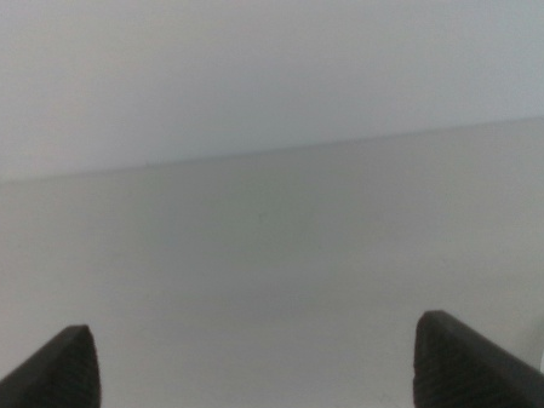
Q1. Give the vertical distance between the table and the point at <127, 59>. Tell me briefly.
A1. Its height is 13.4 cm.

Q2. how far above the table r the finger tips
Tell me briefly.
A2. The drop is 24.7 cm.

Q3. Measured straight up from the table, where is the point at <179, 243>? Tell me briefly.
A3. It's 0.0 cm up.

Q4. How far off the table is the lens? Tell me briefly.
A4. It's 34.4 cm up.

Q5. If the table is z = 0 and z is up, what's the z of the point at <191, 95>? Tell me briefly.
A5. Its height is 8.8 cm.

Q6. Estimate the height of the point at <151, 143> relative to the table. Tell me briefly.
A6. Its height is 3.4 cm.

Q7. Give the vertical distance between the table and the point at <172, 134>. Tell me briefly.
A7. Its height is 4.2 cm.

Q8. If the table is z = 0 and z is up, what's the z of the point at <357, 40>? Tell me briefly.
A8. Its height is 13.0 cm.

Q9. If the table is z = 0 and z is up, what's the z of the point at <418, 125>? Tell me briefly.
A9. Its height is 2.1 cm.

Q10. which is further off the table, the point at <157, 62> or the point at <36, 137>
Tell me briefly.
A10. It's the point at <157, 62>.

